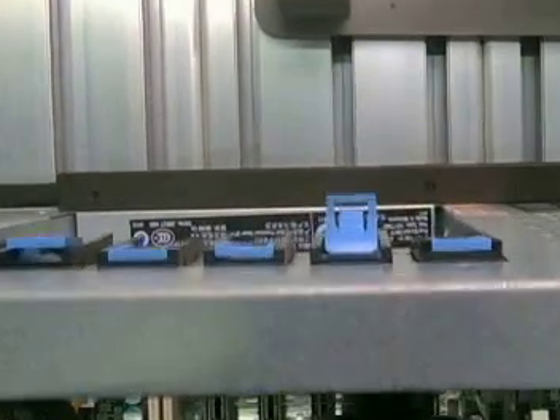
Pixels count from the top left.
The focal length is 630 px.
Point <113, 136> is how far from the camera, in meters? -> 0.270 metres from the camera.
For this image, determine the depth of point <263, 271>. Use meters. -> Approximately 0.110 metres.
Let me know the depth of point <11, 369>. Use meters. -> Point <11, 369> sits about 0.102 metres away.
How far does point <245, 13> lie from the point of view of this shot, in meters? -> It's 0.261 metres away.
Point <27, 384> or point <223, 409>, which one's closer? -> Should be point <27, 384>.
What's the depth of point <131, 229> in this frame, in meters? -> Estimated at 0.257 metres.
